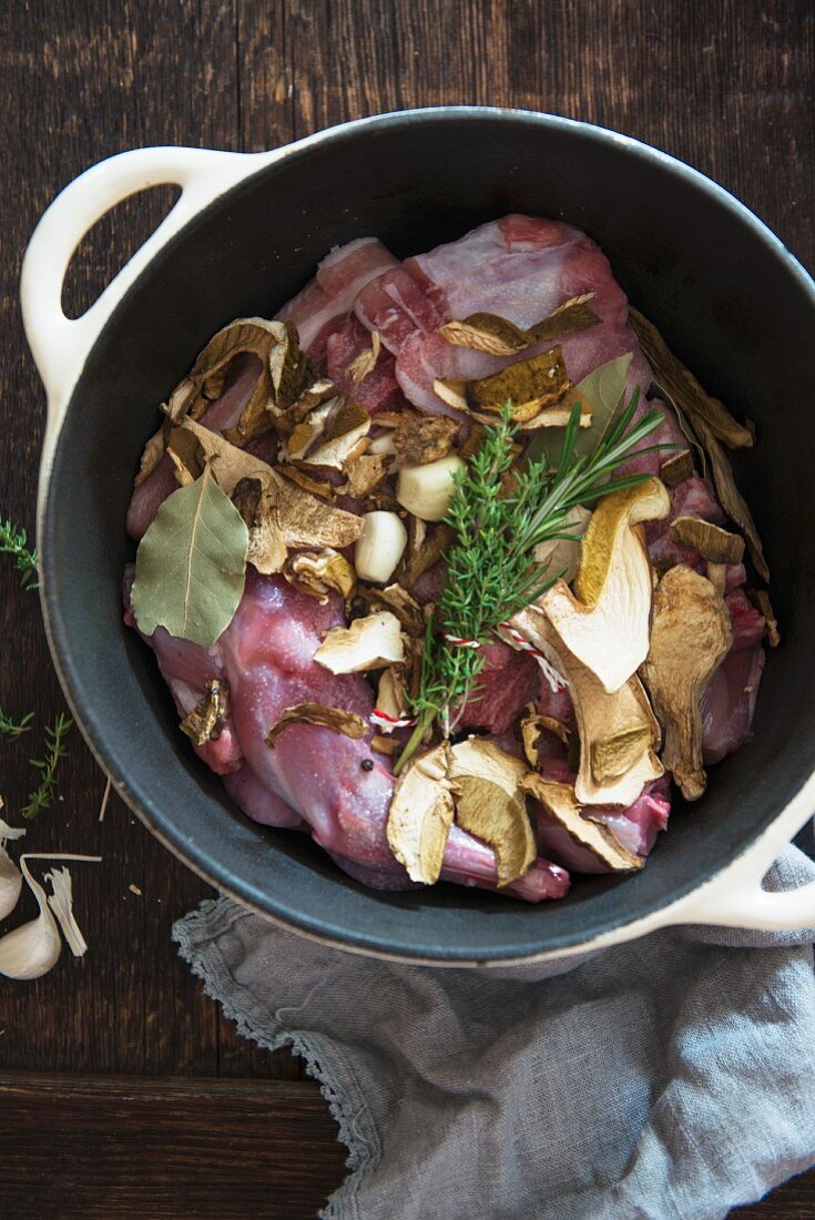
- depth to the peeled garlic clove at (379, 547): 0.578 meters.
- dist the dried porcini mushroom at (704, 428) to the peeled garlic clove at (379, 547): 0.127 meters.
- range to the dried porcini mushroom at (704, 428): 0.612 meters.
- camera range to the dried mushroom slice at (684, 668): 0.590 meters.
